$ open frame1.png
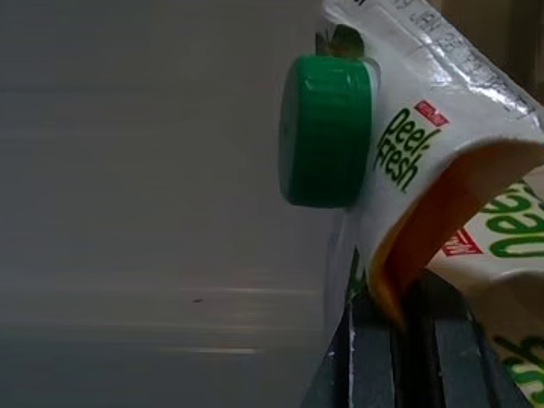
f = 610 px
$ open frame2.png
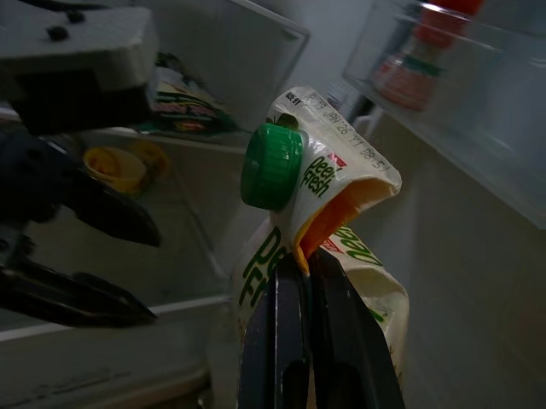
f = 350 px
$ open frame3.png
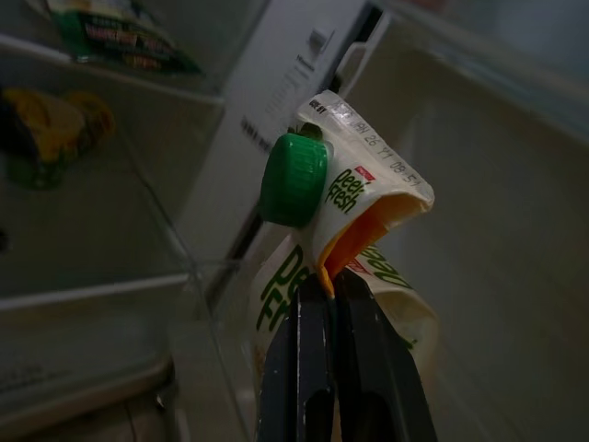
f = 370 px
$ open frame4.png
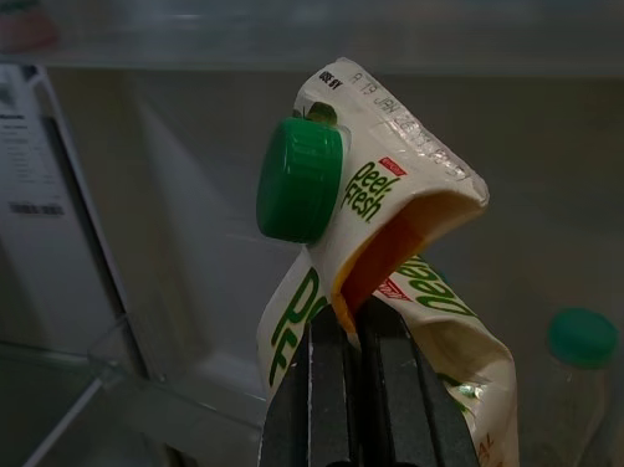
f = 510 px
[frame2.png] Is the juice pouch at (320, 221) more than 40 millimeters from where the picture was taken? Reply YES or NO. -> YES
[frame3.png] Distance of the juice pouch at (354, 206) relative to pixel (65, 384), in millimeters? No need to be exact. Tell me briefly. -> That's roughly 471 millimeters.
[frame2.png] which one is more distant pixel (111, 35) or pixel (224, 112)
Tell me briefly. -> It's pixel (224, 112).
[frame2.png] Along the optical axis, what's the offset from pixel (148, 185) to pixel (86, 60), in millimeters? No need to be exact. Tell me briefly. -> -461 millimeters, approximately.
